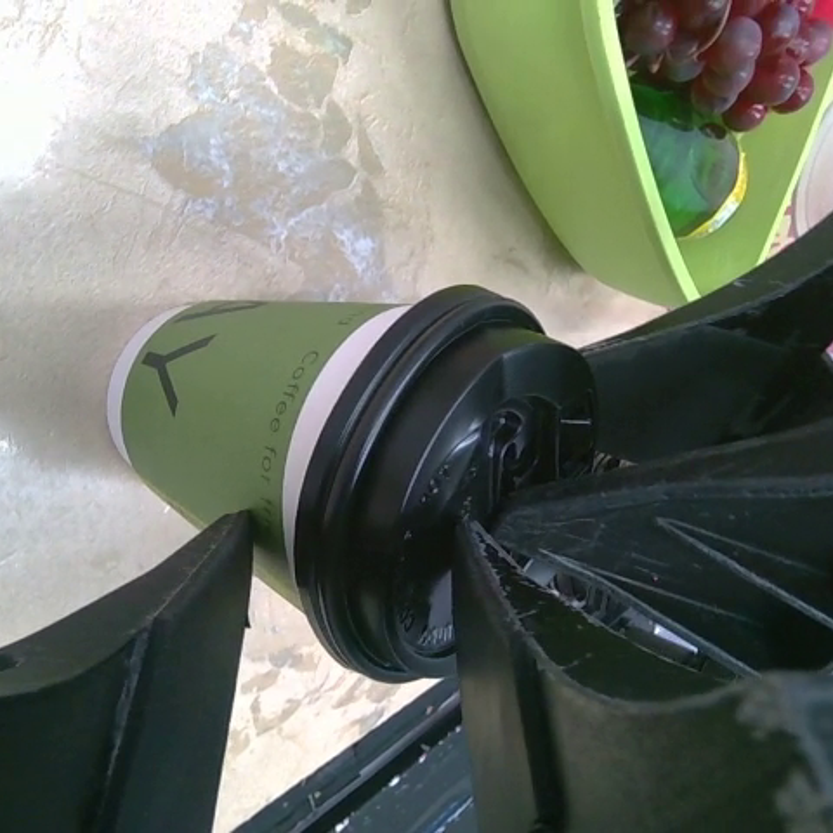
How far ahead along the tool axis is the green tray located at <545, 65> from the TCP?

about 176 millimeters

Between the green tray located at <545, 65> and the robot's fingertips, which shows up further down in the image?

the robot's fingertips

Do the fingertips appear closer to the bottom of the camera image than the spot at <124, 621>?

no

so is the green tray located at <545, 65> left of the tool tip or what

no

